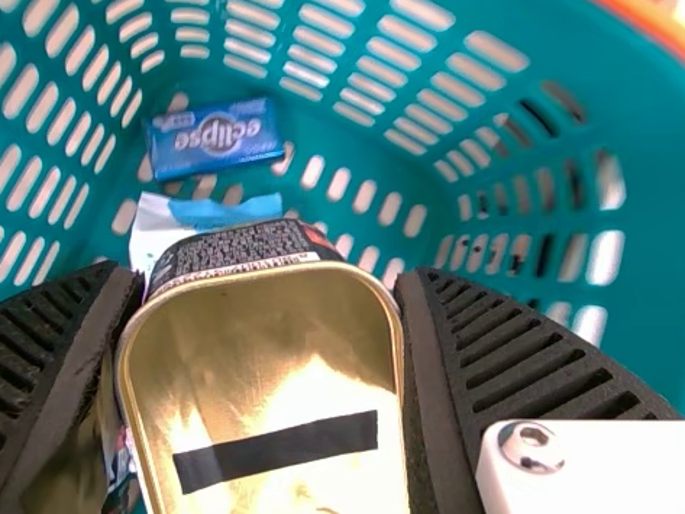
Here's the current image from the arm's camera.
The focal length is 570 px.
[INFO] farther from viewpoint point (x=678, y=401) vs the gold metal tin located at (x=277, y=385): Point (x=678, y=401).
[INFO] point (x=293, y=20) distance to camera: 256 mm.
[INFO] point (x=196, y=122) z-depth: 314 mm.
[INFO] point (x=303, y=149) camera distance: 348 mm.
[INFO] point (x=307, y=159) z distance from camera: 349 mm.
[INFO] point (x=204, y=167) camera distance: 315 mm.
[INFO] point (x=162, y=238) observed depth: 286 mm.
